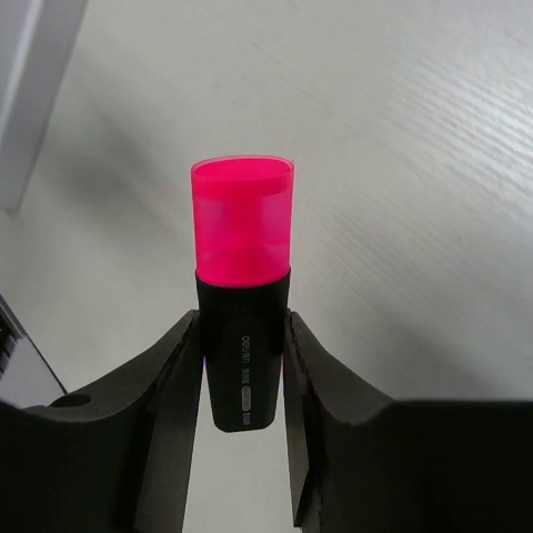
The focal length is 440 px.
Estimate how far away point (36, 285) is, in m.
0.48
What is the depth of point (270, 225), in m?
0.11
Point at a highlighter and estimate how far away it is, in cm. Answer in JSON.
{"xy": [242, 193], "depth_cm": 10.6}
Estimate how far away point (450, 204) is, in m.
0.24
